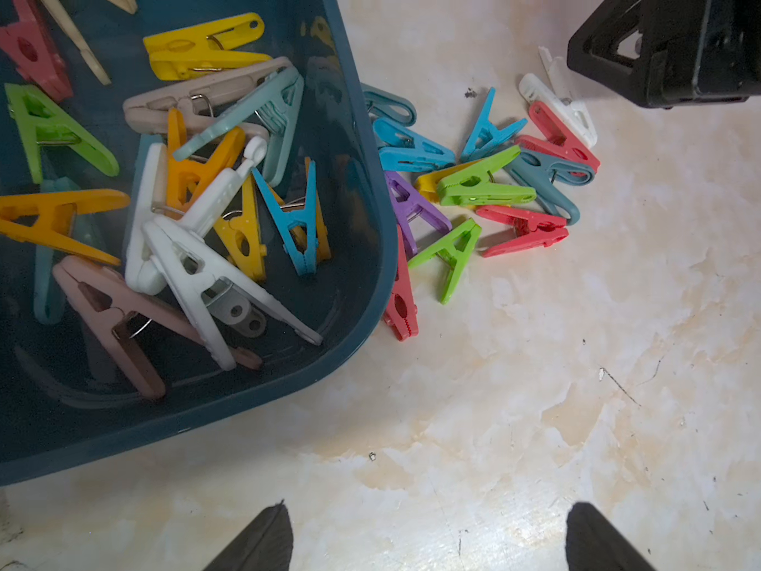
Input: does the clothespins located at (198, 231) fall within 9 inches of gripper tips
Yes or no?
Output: yes
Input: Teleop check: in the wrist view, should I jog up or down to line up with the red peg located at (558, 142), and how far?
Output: 3.0 inches up
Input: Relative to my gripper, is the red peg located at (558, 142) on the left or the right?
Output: right
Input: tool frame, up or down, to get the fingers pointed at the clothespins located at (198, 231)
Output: up
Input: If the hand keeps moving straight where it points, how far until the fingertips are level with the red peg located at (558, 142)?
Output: around 7.6 inches
